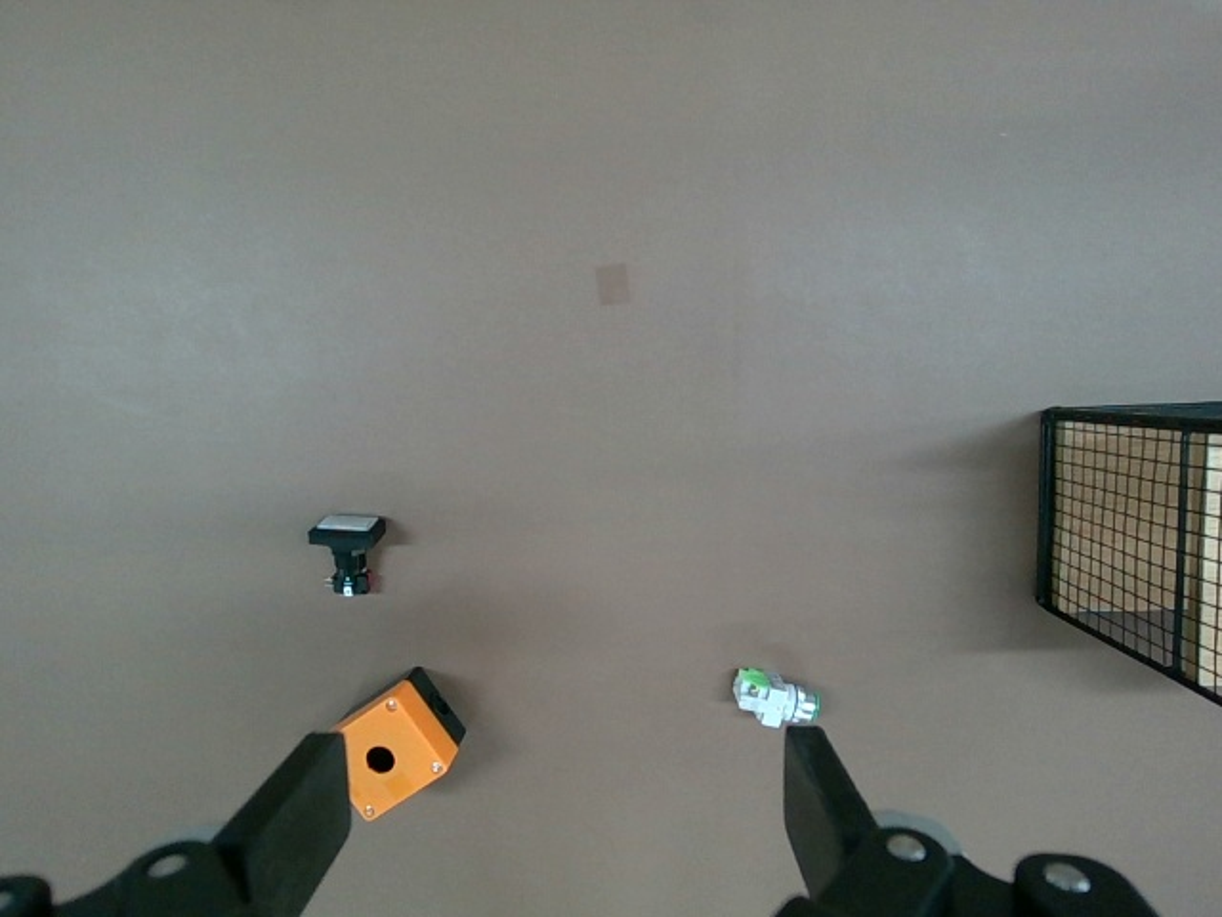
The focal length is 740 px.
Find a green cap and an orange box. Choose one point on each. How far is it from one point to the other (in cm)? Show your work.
Green cap: pixel (776, 698), depth ≈ 56.2 cm
Orange box: pixel (396, 740), depth ≈ 54.5 cm
Gap across the image ≈ 28.6 cm
Depth gap = 56.2 - 54.5 = 1.7 cm
Total distance = √(gap across the image² + depth gap²) = √(28.6² + 1.7²) = 28.7 cm
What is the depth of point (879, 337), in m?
0.564
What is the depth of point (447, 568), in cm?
59.5
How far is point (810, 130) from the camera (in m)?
0.546
